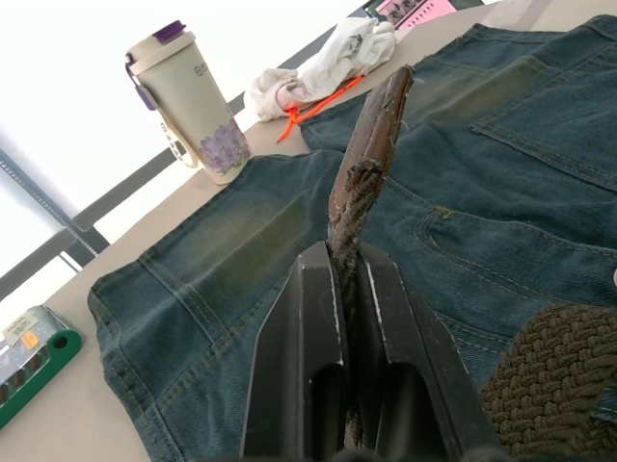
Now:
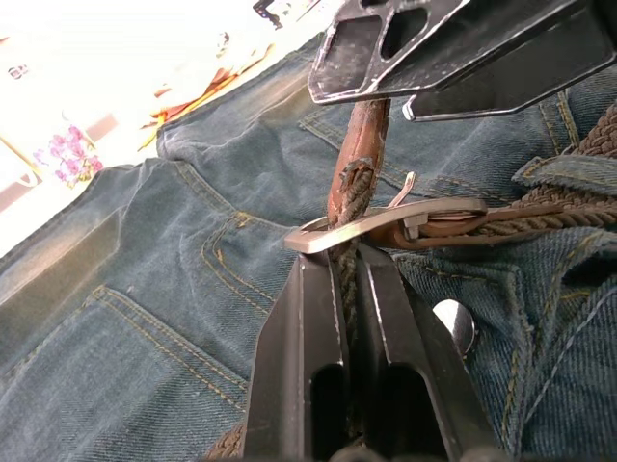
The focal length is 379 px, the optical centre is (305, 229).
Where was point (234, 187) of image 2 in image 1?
[421, 184]
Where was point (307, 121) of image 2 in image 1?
[480, 126]
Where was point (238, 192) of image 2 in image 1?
[427, 188]
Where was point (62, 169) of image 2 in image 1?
[220, 156]
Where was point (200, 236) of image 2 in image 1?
[406, 224]
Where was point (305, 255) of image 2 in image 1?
on the gripper
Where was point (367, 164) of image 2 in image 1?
moved
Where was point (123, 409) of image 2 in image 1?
hidden
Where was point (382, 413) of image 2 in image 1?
on the gripper
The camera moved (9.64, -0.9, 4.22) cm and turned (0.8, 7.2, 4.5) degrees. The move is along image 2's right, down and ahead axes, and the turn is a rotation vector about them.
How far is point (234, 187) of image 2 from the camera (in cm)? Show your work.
Same point in image 1: (421, 184)
Lens distortion: small
Without the rotation = (421, 184) rotated by (-0.8, -7.2, -4.5) degrees = (367, 184)
Shift in x = 367 - 234 = 133 px
Pixels from centre = 367 - 305 = 62 px
Depth = (focal length * move right - pixels from centre * move ahead) / shift = (379 * 9.64 - 62 * 4.22) / 133 = (3653.56 - 261.64) / 133 = 3391.92 / 133 = 25.5 cm
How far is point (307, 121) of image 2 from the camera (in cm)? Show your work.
Same point in image 1: (480, 126)
Lens distortion: small
Without the rotation = (480, 126) rotated by (-0.8, -7.2, -4.5) degrees = (417, 125)
Shift in x = 417 - 307 = 110 px
Pixels from centre = 417 - 305 = 112 px
Depth = (focal length * move right - pixels from centre * move ahead) / shift = (379 * 9.64 - 112 * 4.22) / 110 = (3653.56 - 472.64) / 110 = 3180.92 / 110 = 28.9 cm
